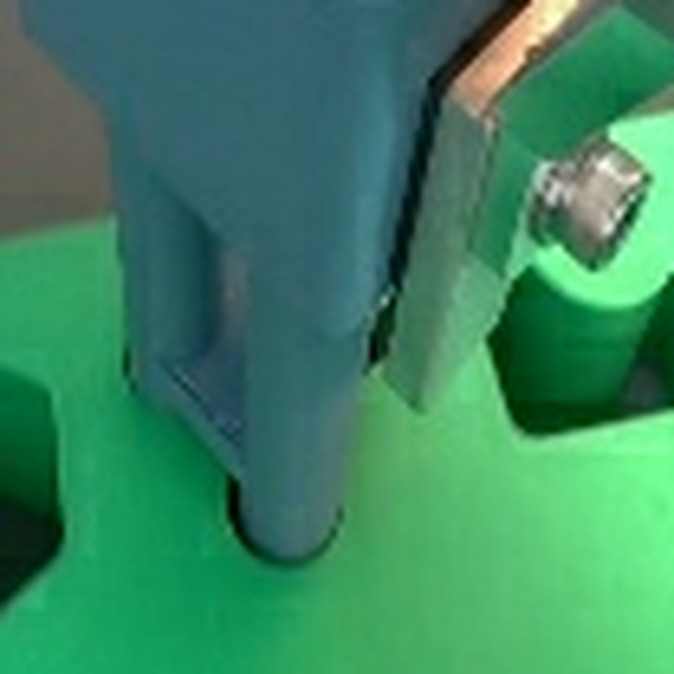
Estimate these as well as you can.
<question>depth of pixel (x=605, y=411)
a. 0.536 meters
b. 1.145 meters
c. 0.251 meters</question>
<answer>c</answer>
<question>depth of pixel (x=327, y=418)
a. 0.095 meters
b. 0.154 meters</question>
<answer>b</answer>
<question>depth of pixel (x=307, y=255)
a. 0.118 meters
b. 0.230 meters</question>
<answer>a</answer>
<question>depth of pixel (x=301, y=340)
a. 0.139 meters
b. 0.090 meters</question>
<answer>a</answer>
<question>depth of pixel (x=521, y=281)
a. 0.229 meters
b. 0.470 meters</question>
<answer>a</answer>
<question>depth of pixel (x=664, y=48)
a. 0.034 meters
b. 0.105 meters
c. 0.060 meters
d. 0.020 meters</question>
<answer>b</answer>
